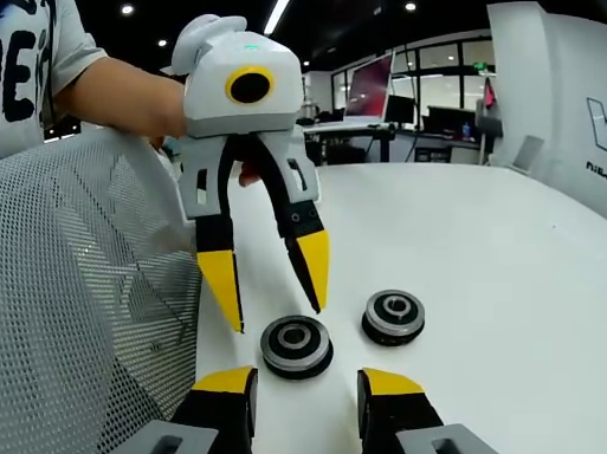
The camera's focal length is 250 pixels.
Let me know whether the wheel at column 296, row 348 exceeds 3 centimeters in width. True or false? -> true
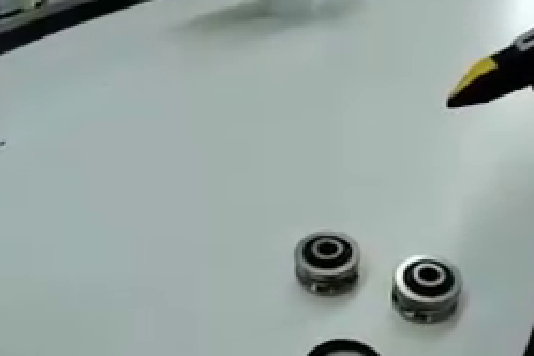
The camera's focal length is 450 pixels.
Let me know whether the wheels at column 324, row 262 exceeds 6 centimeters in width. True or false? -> false
